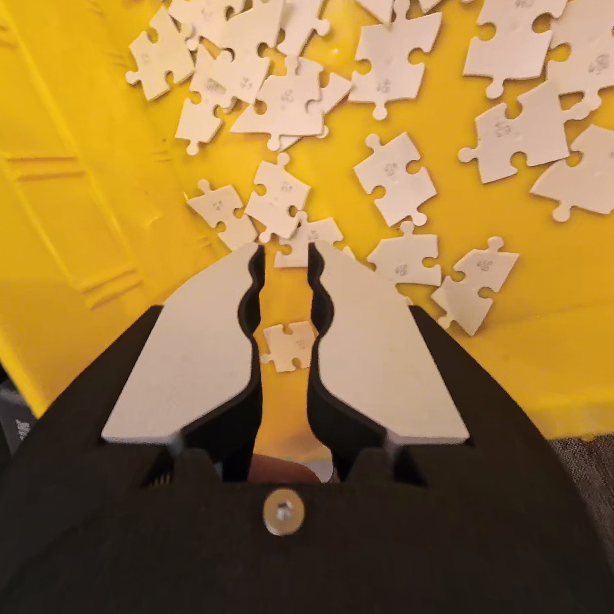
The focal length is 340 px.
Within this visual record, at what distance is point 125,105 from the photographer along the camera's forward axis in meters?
0.14

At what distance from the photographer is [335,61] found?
12.8 cm

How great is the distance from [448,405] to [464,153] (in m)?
0.10

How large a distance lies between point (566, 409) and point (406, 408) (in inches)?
3.15

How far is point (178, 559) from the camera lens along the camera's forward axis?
47 mm

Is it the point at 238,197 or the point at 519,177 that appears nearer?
the point at 519,177

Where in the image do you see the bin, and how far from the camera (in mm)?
(23, 139), 101 mm

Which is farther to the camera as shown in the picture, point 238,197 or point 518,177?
point 238,197

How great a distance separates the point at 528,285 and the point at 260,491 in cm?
14.1

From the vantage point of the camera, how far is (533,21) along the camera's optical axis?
0.11 metres

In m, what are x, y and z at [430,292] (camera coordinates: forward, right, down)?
(0.159, 0.055, -0.008)

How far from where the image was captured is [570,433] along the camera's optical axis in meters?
0.12

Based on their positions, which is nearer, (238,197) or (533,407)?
(533,407)

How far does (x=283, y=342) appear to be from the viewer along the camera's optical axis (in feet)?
0.61

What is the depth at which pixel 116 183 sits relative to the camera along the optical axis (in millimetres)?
130

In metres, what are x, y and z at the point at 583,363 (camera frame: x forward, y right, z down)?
(0.126, 0.094, 0.018)

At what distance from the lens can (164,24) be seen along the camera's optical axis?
13.2 centimetres

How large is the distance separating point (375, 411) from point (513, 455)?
0.02 metres
